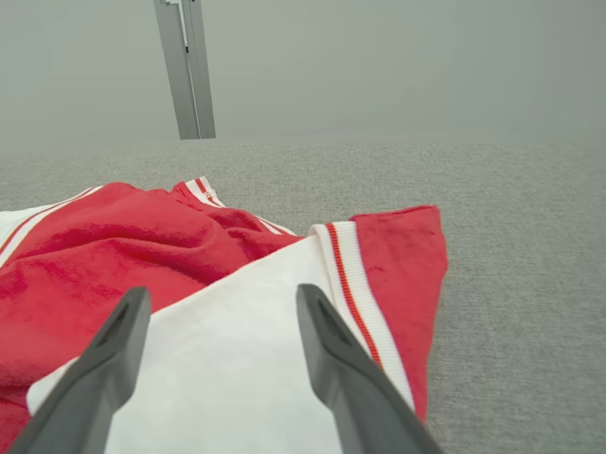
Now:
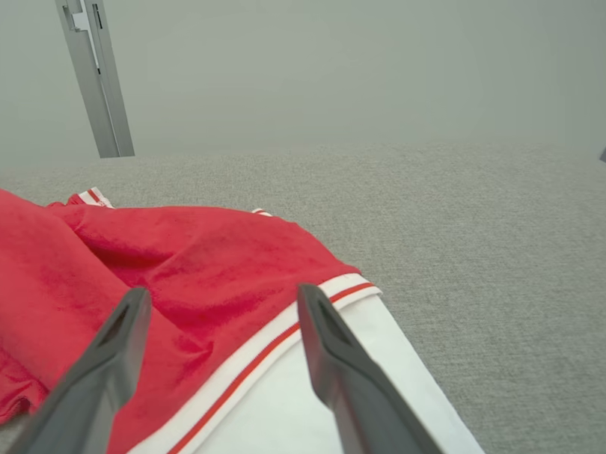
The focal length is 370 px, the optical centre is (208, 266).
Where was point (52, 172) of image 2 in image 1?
[147, 152]
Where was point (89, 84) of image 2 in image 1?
[175, 62]
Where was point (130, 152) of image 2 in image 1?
[211, 134]
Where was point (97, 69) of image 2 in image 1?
[185, 48]
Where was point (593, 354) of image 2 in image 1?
out of view
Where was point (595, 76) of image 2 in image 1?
out of view
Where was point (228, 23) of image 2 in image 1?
out of view
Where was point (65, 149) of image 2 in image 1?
[145, 129]
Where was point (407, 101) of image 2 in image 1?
[532, 84]
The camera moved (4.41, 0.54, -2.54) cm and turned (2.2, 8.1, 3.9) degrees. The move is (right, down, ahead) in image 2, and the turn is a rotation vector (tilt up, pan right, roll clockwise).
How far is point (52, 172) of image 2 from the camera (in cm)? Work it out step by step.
In image 1: (147, 152)
Lens distortion: small
Without the rotation = (147, 152) rotated by (-2.2, -8.1, -3.9) degrees = (85, 170)
Parallax in x = 85 − 52 = 33 px
Pixels from centre = 85 − 208 = -123 px
Depth = (focal length × move right − pixels from centre × move ahead) / parallax = (370 × 4.41 − (-123) × (-2.54)) / 33 = (1631.7 − 312.42) / 33 = 1319.28 / 33 = 40.0 cm
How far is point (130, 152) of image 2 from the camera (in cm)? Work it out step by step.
In image 1: (211, 134)
Lens distortion: small
Without the rotation = (211, 134) rotated by (-2.2, -8.1, -3.9) degrees = (150, 150)
Parallax in x = 150 − 130 = 20 px
Pixels from centre = 150 − 208 = -58 px
Depth = (focal length × move right − pixels from centre × move ahead) / parallax = (370 × 4.41 − (-58) × (-2.54)) / 20 = (1631.7 − 147.32) / 20 = 1484.38 / 20 = 74.2 cm
